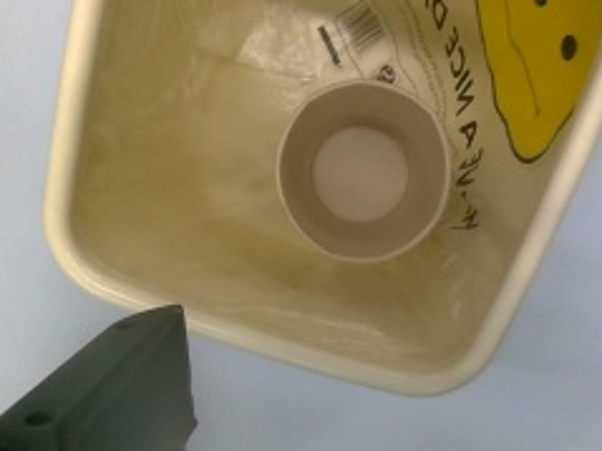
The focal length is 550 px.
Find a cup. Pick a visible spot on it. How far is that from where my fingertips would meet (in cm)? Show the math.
Where the fingertips would meet: pixel (412, 328), depth ~ 11.2 cm
Cup: pixel (361, 172), depth ~ 30.4 cm
Ahead = object depth - fingertip depth = 30.4 - 11.2 = 19.2 cm
Right of the fingertips ~ -1.3 cm
Down from the fingertips ~ -7.5 cm
Straight-line distance = sqrt(ahead**2 + right**2 + down**2) = sqrt(19.2**2 + (-1.3)**2 + (-7.5)**2) = 20.7 cm
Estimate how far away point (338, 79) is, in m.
0.293
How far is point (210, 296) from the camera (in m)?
0.203
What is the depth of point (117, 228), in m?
0.210
